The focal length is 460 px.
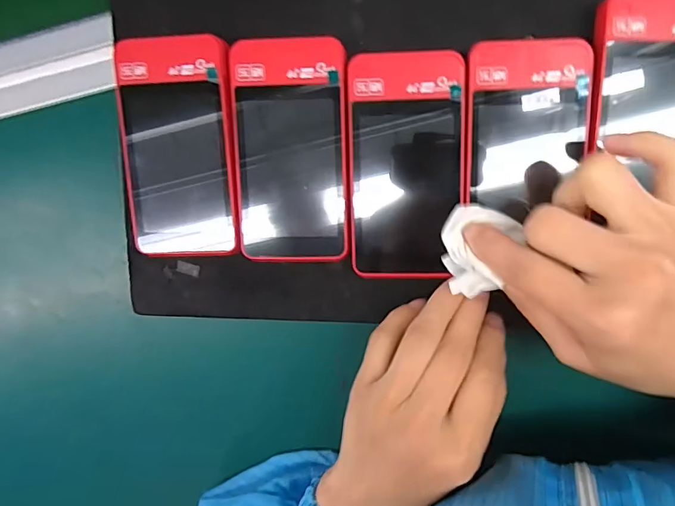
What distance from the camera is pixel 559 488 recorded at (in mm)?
197

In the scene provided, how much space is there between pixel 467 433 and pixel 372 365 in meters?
0.058

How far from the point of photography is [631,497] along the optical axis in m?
0.183

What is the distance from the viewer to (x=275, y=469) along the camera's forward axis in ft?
0.990

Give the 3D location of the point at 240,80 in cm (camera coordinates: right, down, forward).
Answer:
(-5.1, -9.1, 24.7)

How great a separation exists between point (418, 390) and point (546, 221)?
10.0 centimetres

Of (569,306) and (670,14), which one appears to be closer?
(569,306)

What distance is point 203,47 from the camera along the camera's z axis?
0.246 metres

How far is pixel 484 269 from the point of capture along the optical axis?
0.224 meters

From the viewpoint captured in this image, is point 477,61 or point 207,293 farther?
point 207,293

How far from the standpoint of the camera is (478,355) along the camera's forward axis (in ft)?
0.755

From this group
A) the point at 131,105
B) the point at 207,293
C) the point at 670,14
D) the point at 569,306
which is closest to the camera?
the point at 569,306

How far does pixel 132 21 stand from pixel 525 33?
8.78 inches

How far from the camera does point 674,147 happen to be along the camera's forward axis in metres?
0.179

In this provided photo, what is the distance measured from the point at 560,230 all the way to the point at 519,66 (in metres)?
0.091

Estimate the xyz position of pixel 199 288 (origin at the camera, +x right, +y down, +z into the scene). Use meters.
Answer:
(-0.084, 0.022, 0.289)

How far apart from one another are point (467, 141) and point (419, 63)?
0.047 meters

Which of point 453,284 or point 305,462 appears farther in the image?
point 305,462

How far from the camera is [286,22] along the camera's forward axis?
1.012ft

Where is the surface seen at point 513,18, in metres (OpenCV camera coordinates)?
(0.096, -0.128, 0.243)

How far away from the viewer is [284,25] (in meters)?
0.309

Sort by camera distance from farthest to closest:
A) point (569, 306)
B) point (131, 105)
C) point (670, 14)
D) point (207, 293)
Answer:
point (207, 293) → point (131, 105) → point (670, 14) → point (569, 306)

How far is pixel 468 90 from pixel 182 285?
7.93 inches
